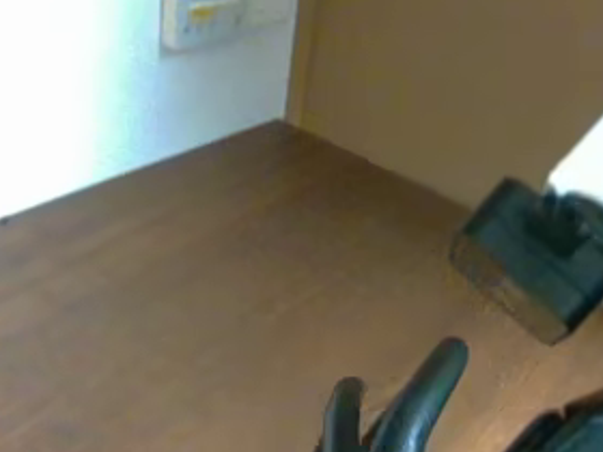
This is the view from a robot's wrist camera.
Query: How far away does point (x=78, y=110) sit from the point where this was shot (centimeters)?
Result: 74.9 cm
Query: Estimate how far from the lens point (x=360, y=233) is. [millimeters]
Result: 797 mm
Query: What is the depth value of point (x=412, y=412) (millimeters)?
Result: 92 mm
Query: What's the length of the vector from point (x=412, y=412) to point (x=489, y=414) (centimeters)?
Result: 51.9 cm
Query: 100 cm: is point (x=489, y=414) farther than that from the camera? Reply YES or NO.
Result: NO
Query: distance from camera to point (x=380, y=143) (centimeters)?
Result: 96.3 cm
